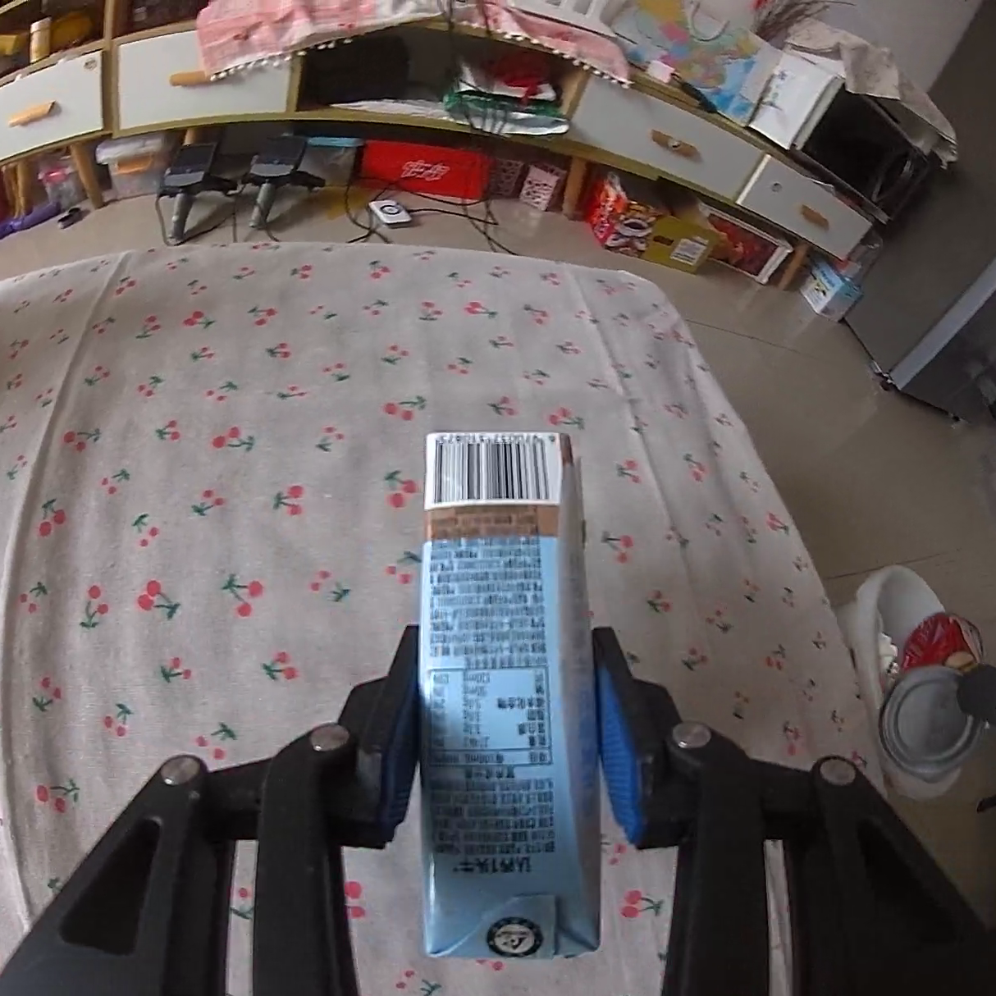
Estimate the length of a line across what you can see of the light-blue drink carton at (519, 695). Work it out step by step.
Actual size ≈ 3.5 cm
Edge pixels: (421, 698), (594, 694)
Size in the image = √((594 − 421)² + (698 − 694)²) = 173 px
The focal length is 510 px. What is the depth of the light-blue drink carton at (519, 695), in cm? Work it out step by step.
Depth = focal length × actual size / size in the image = 510 × 3.5 / 173 = 10.3 cm
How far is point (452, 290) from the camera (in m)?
0.276
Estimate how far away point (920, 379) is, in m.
1.144
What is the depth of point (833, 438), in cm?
95.1
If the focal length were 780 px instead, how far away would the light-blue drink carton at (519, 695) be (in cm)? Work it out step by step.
Depth = focal length × actual size / size in the image = 780 × 3.5 / 173 = 15.8 cm
